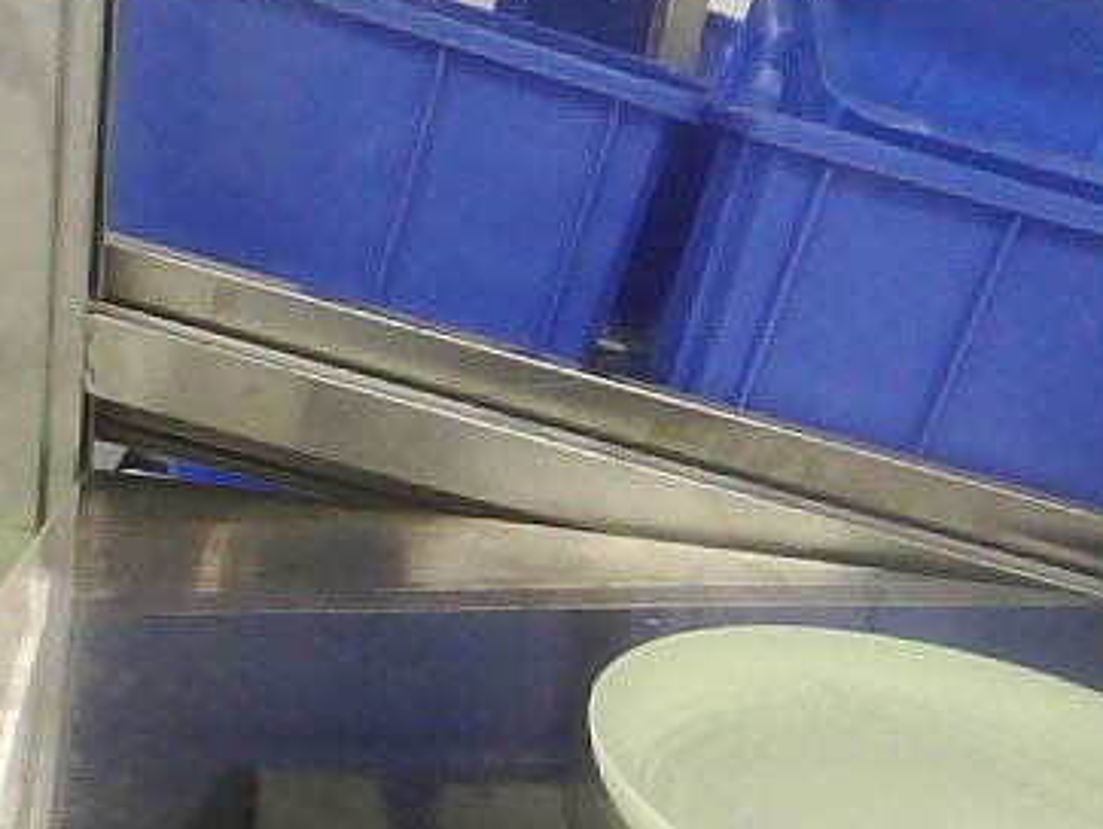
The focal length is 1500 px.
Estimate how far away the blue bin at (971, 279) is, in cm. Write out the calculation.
Real size ~ 14.5 cm
Opposite edges: (922, 456), (1000, 177)
Size in the image = sqrt((1000 - 922)**2 + (456 - 177)**2) = 290 px
Distance from the camera = focal length * real size / size in the image = 1500 * 14.5 / 290 = 75.0 cm
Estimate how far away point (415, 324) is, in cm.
75.2
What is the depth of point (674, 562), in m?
0.678
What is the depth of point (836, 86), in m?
0.758
